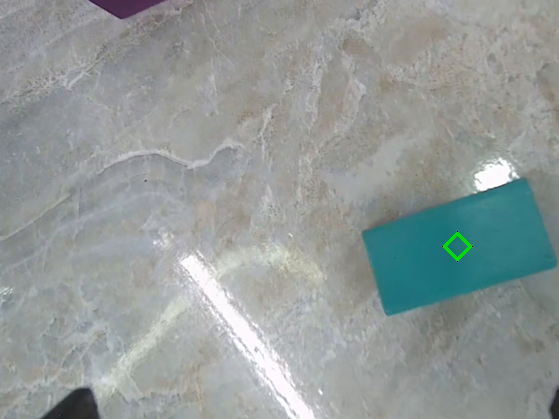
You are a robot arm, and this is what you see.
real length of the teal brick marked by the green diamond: 0.061 meters
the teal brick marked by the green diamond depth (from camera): 0.162 meters
